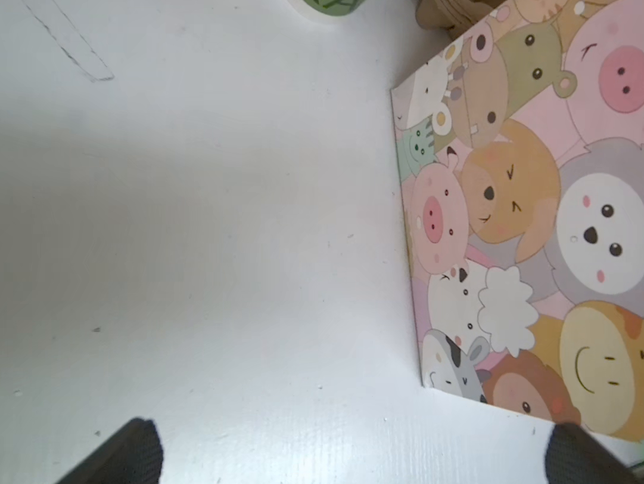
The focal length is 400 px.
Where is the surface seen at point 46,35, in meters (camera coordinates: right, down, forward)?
(-0.139, -0.098, 0.210)

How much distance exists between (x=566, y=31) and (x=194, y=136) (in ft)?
0.661

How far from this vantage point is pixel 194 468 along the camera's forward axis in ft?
0.714

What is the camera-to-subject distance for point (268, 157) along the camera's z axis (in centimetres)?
25.4

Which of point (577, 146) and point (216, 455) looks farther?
point (216, 455)

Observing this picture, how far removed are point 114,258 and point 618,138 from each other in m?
0.243

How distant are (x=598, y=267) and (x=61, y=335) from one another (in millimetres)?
249

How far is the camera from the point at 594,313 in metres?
0.174

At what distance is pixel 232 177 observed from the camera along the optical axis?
0.795ft

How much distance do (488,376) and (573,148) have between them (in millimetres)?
126

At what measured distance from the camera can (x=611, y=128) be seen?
0.162 m

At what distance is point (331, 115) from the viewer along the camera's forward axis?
0.911 ft

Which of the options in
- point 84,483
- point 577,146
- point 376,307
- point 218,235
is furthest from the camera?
point 376,307

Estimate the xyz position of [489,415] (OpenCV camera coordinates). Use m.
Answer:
(0.132, 0.126, 0.308)

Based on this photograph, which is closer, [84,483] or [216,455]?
[84,483]

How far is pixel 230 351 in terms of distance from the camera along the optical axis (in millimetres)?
231

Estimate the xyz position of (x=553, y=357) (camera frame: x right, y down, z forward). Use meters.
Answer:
(0.116, 0.053, 0.192)

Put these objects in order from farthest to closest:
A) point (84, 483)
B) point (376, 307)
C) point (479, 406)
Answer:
point (479, 406), point (376, 307), point (84, 483)

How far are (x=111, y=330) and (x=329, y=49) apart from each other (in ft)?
0.708

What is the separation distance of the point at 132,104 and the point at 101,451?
18.5 centimetres

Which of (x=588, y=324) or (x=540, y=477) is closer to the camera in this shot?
(x=588, y=324)

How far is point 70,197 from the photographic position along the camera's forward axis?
207 millimetres

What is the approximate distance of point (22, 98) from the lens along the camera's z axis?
0.204m
